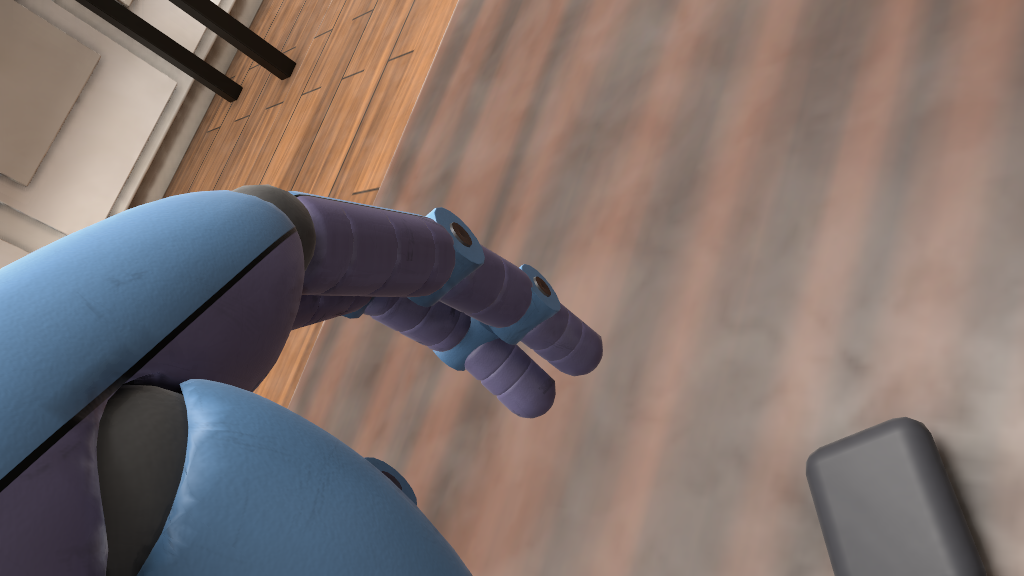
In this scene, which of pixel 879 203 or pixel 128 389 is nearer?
pixel 128 389

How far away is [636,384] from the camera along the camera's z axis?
0.32 m

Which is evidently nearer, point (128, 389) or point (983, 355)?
point (128, 389)

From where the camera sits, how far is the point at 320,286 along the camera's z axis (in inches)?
5.77

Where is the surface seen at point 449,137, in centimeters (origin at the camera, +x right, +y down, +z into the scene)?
(-3.5, -8.5, 49.7)

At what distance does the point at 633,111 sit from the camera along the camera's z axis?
390 millimetres

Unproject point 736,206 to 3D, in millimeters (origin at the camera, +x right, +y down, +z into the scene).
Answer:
(82, -30, 321)

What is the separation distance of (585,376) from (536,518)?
2.20 inches

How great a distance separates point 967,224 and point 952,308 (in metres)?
0.03

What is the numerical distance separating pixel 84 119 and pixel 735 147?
230.3 centimetres

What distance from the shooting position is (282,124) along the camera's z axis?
205.6 centimetres

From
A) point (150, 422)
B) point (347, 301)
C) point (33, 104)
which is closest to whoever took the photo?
point (150, 422)

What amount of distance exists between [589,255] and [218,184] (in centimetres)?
198.2

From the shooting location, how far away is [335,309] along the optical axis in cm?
18.3

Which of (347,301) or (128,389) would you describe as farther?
(347,301)

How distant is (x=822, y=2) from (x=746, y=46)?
3.3 centimetres

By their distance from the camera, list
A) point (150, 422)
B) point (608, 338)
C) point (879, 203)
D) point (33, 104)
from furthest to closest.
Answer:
point (33, 104) > point (608, 338) > point (879, 203) > point (150, 422)

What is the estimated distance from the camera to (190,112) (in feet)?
8.25

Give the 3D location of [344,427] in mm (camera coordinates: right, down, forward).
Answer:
(-83, 69, 435)

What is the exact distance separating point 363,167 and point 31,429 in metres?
1.60

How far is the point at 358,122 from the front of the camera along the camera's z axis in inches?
68.99

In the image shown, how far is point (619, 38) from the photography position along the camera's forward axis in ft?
1.39

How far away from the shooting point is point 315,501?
8.5 centimetres
